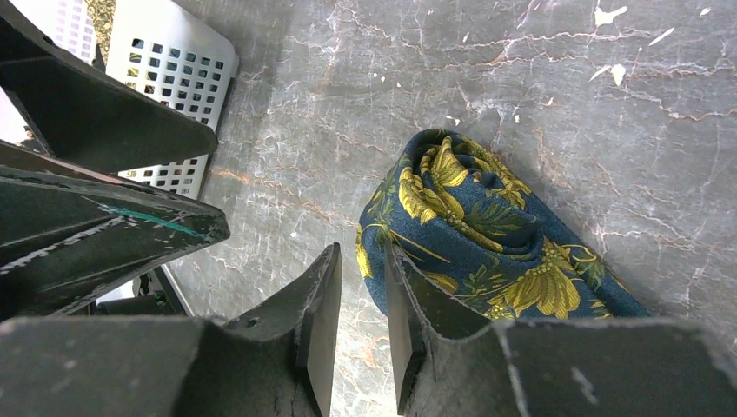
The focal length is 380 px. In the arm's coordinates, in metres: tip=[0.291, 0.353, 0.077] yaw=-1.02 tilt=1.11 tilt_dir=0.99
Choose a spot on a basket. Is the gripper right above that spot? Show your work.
Basket: pixel (172, 61)
Spot straight below the gripper: (371, 251)
Offset right in the image ≈ -0.197 m
Offset up in the image ≈ 0.138 m
Image right, in the arm's axes = (cos(yaw), sin(yaw)) = (cos(-1.02), sin(-1.02)) = (0.523, -0.852)
Image up, in the arm's axes = (-sin(yaw), cos(yaw)) = (0.852, 0.523)
Move = offset right × image right + offset up × image up = -0.197 × (0.523, -0.852) + 0.138 × (0.852, 0.523) = (0.015, 0.240) m
Target = tip + move = (0.291, 0.353) + (0.015, 0.240) = (0.306, 0.593) m
Length of the move = √(0.015² + 0.240²) = 0.240 m
Lined up (within 0.02 m)? 0.240 ≥ 0.02, so no
